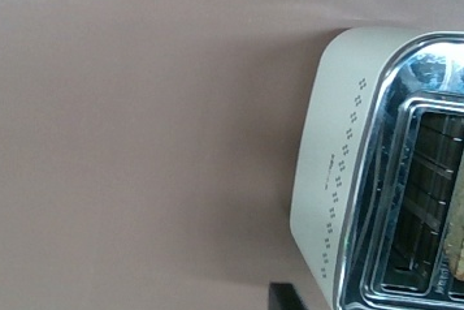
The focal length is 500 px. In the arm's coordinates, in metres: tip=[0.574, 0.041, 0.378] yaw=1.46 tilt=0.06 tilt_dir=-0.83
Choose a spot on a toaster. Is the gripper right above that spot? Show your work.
Toaster: pixel (402, 95)
Spot straight below the gripper: (159, 108)
Offset right in the image ≈ 0.176 m
Offset up in the image ≈ 0.037 m
Image right, in the arm's axes = (cos(yaw), sin(yaw)) = (cos(1.46), sin(1.46)) = (0.111, 0.994)
Image up, in the arm's axes = (-sin(yaw), cos(yaw)) = (-0.994, 0.111)
Move = offset right × image right + offset up × image up = 0.176 × (0.111, 0.994) + 0.037 × (-0.994, 0.111) = (-0.017, 0.179) m
New position = tip + move = (0.574, 0.041) + (-0.017, 0.179) = (0.557, 0.220) m
Distance to move = √((-0.017)² + 0.179²) = 0.180 m
Lined up (within 0.02 m)? 0.180 ≥ 0.02, so no
